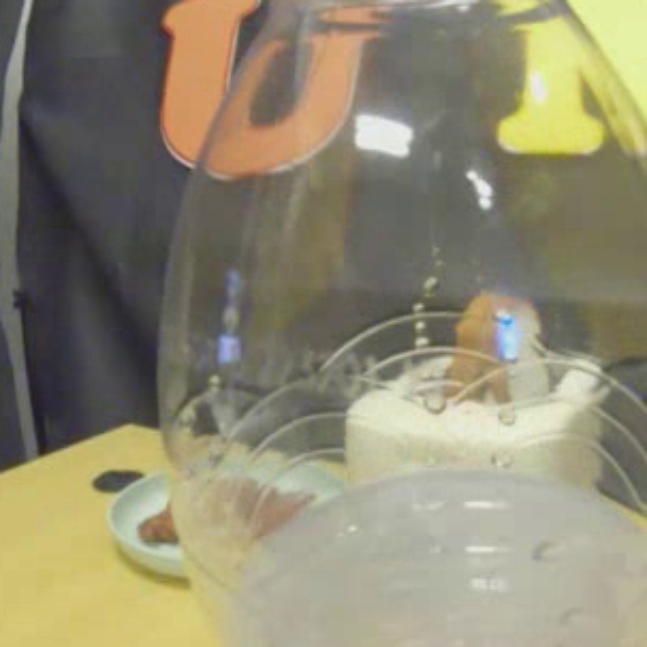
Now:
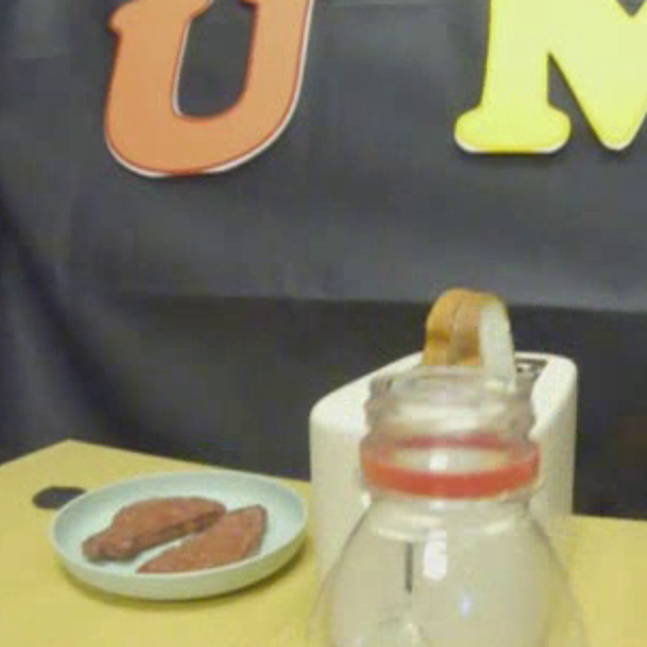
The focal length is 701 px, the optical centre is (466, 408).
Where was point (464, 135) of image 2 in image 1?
[506, 135]
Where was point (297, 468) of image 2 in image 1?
[339, 454]
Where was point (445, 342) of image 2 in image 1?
[475, 343]
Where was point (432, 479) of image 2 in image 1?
moved
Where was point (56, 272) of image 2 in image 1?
[118, 265]
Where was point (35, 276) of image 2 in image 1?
[97, 269]
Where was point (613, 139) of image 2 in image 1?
out of view
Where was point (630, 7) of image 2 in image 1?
out of view
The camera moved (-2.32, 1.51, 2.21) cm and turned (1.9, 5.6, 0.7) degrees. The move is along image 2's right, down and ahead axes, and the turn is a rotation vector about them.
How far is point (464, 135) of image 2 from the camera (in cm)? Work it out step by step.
Same point in image 1: (506, 135)
Lens distortion: too large to triangulate
Depth ≈ 64.2 cm
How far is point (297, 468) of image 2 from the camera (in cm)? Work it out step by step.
Same point in image 1: (339, 454)
Lens distortion: too large to triangulate
Depth ≈ 73.8 cm
